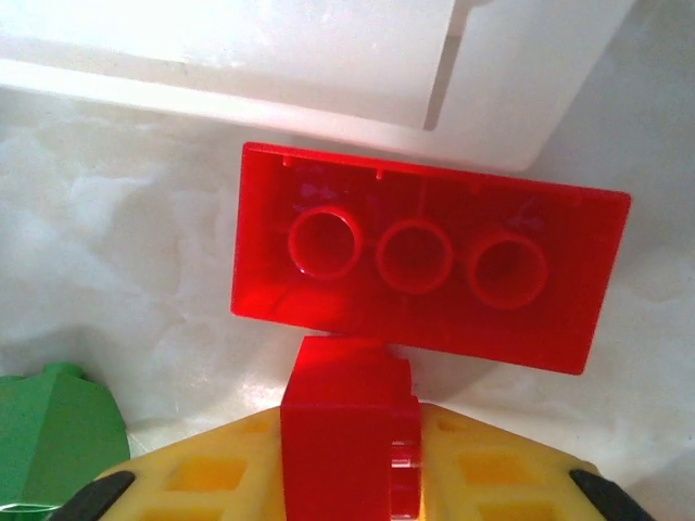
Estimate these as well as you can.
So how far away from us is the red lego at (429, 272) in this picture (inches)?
3 in
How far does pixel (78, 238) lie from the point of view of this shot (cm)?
11 cm
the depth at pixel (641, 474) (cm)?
10 cm
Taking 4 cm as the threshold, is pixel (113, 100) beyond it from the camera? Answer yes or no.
Yes
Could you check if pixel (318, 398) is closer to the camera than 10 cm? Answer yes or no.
Yes
